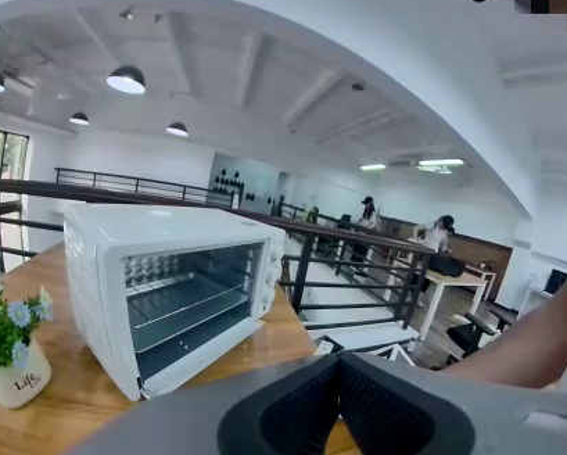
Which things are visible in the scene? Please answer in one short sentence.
A toaster oven, a potted plant, a wooden table, dark railings, ceiling lamps and people at work tables are visible.

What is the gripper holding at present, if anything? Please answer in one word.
Nothing

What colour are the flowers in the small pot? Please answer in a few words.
Light blue

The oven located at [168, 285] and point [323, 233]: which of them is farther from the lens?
Point [323, 233], it's more distant.

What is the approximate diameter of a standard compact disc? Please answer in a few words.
About 12 centimetres

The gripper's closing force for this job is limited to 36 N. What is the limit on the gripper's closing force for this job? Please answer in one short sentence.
The closing force is limited to 36 N.

